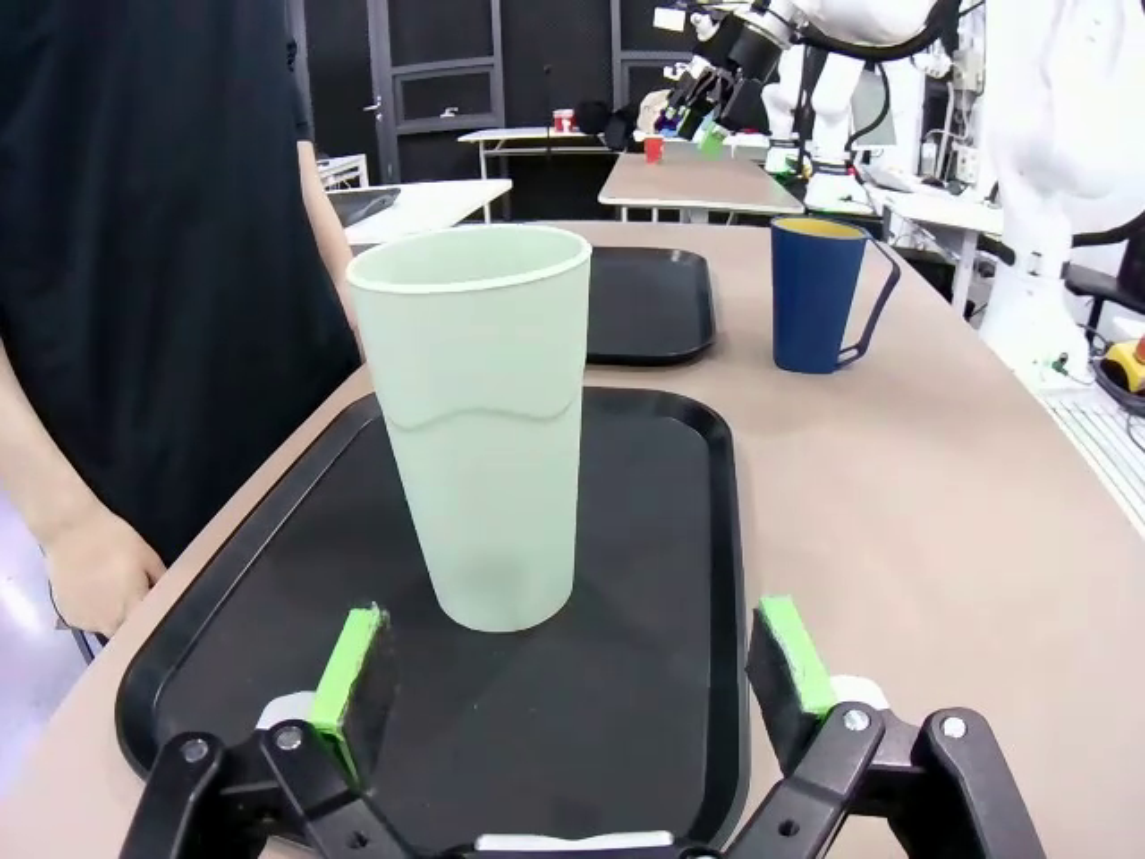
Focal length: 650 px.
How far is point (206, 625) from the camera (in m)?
0.274
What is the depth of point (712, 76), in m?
0.677
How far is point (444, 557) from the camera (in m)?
0.255
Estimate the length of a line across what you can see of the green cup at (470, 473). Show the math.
True size ≈ 16.9 cm
Endpoints: (470, 228), (470, 627)
Size in the image = 627 - 228 = 399 px
